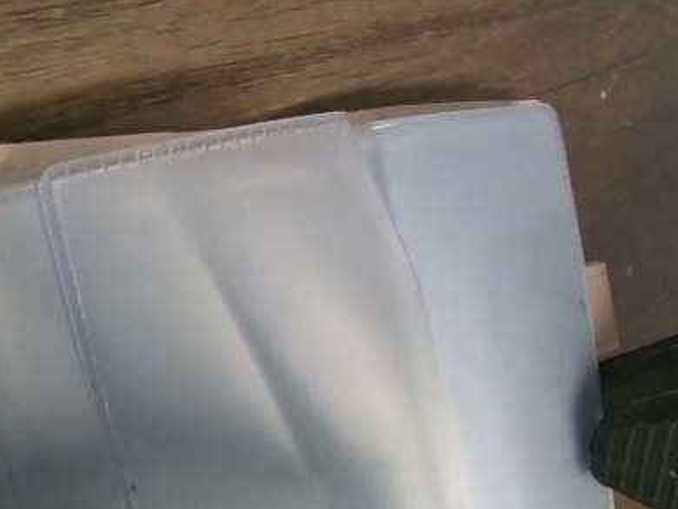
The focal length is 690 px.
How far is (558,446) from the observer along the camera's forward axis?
0.476ft

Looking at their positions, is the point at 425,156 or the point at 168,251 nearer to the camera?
the point at 168,251

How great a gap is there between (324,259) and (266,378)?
2.1 centimetres

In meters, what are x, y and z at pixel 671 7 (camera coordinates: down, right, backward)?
(-0.078, 0.106, -0.232)

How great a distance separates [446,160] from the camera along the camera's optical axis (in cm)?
13.0

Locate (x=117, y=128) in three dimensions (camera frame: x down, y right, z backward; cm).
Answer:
(-1.9, -3.3, -10.4)

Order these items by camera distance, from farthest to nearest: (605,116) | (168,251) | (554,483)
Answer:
(605,116) > (554,483) > (168,251)

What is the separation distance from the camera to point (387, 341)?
116mm

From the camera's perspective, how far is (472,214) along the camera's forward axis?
0.134 meters

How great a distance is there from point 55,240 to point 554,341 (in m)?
0.104

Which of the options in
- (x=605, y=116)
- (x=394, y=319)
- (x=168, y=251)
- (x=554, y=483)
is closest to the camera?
(x=168, y=251)

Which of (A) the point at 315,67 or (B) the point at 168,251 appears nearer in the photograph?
(B) the point at 168,251

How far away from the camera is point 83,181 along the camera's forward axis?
0.090m

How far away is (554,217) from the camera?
0.151 meters

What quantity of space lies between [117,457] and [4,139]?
0.152ft

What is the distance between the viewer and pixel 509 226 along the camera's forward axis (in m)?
0.141

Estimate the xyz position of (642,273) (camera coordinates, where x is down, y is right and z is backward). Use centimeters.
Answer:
(0.6, 8.8, -20.4)

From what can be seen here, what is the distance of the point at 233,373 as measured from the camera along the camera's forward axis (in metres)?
0.100

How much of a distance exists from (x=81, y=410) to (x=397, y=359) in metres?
0.054

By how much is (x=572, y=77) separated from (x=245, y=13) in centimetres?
10.3

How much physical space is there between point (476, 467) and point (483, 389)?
0.015 metres

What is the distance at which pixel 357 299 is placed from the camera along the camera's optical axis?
11.4 cm

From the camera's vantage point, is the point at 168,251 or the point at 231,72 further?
the point at 231,72
